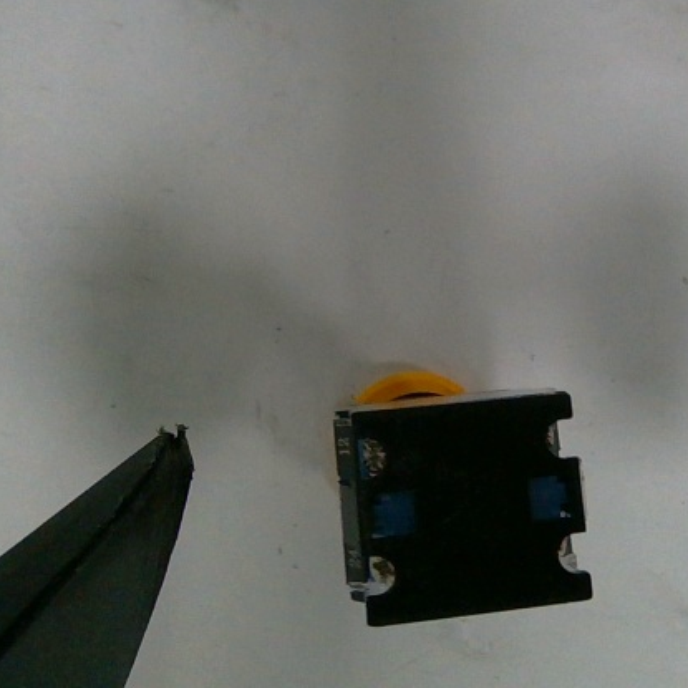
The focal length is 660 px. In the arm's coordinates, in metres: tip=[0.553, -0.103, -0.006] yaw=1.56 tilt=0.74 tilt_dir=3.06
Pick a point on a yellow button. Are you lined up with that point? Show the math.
Yellow button: pixel (410, 385)
Spot straight below the gripper: (441, 438)
Offset right in the image ≈ 0.001 m
Offset up in the image ≈ 0.013 m
Image right, in the arm's axes = (cos(yaw), sin(yaw)) = (cos(1.56), sin(1.56)) = (0.011, 1.000)
Image up, in the arm's axes = (-sin(yaw), cos(yaw)) = (-1.000, 0.011)
Move = offset right × image right + offset up × image up = 0.001 × (0.011, 1.000) + 0.013 × (-1.000, 0.011) = (-0.013, 0.001) m
Goal = tip + move = (0.553, -0.103) + (-0.013, 0.001) = (0.540, -0.102) m
Distance to move = √((-0.013)² + 0.001²) = 0.013 m
Lined up (within 0.02 m)? 0.013 < 0.02, so yes
